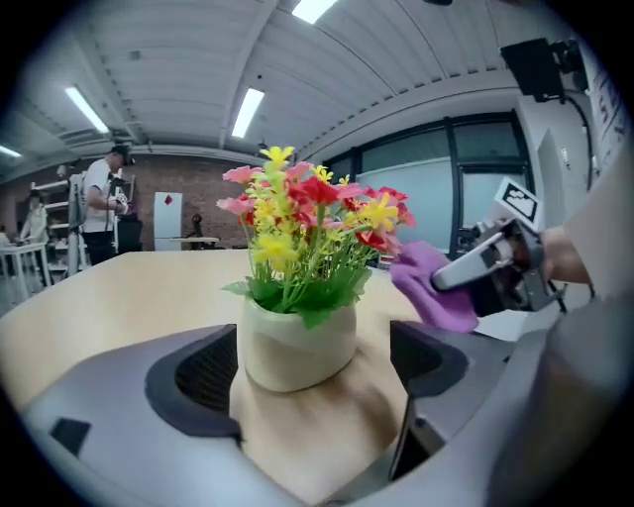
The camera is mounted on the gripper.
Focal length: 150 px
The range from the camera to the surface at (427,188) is 172.0 centimeters.
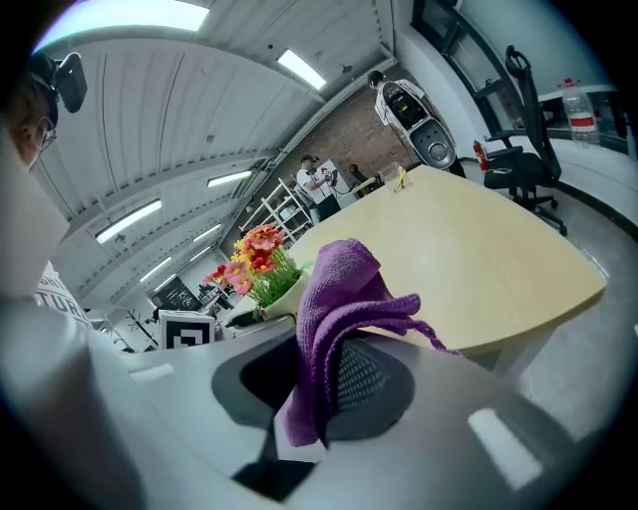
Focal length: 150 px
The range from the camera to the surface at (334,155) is 355.4 centimeters.
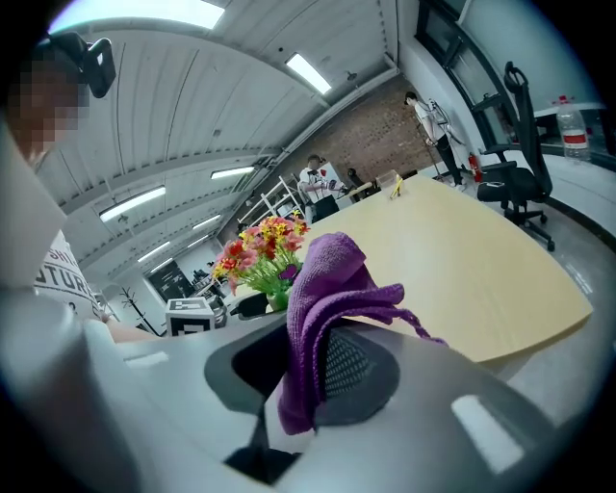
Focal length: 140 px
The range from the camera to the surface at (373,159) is 316.3 centimeters.
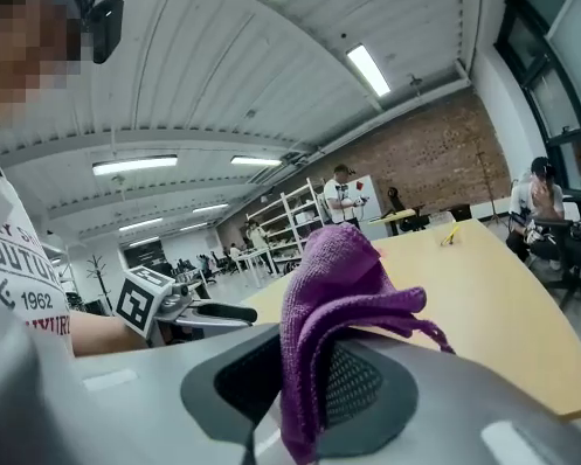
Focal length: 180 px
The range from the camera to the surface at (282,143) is 381.3 centimeters.
